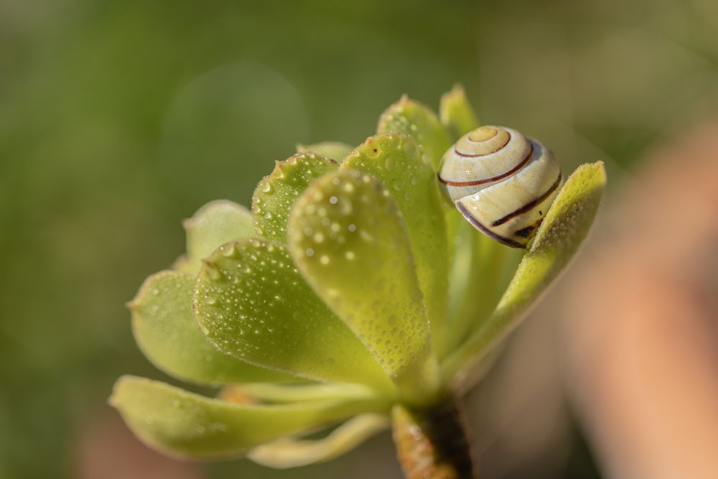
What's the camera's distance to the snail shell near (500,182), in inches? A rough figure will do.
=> I'd estimate 6 inches.
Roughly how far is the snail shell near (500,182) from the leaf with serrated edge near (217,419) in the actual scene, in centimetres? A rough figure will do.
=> It's about 5 centimetres.
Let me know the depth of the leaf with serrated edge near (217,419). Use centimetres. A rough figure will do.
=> Looks like 15 centimetres.
